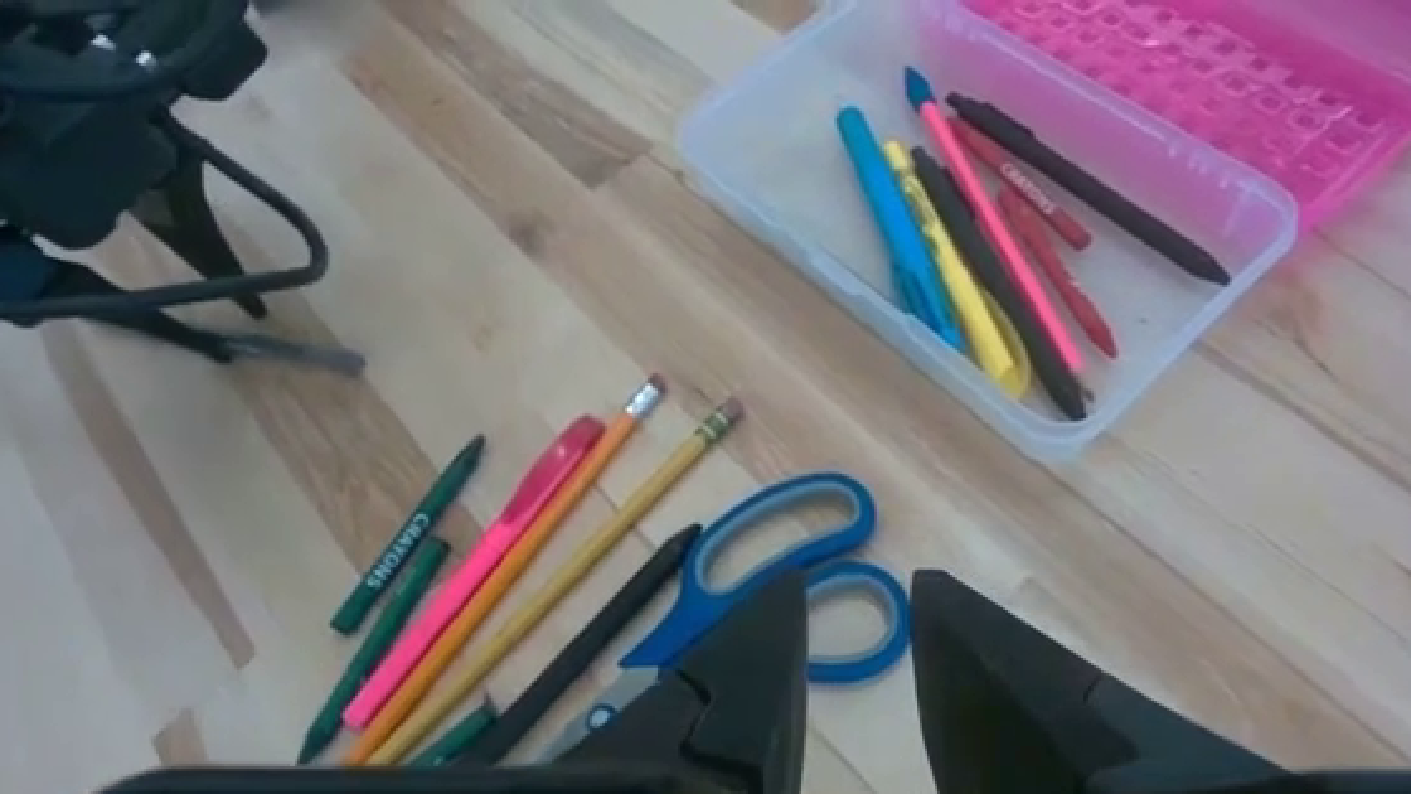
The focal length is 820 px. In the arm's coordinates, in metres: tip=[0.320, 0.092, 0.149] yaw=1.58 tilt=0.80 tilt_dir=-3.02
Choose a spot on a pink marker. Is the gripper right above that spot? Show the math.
Pink marker: at (454, 588)
Where the gripper would land: (872, 739)
Offset right in the image ≈ -0.147 m
Offset up in the image ≈ 0.051 m
Image right, in the arm's axes = (cos(yaw), sin(yaw)) = (cos(1.58), sin(1.58)) = (-0.009, 1.000)
Image up, in the arm's axes = (-sin(yaw), cos(yaw)) = (-1.000, -0.009)
Move = offset right × image right + offset up × image up = -0.147 × (-0.009, 1.000) + 0.051 × (-1.000, -0.009) = (-0.050, -0.147) m
Goal = tip + move = (0.320, 0.092) + (-0.050, -0.147) = (0.270, -0.055) m
Distance to move = √((-0.050)² + (-0.147)²) = 0.155 m
Lined up (within 0.02 m)? 0.155 ≥ 0.02, so no
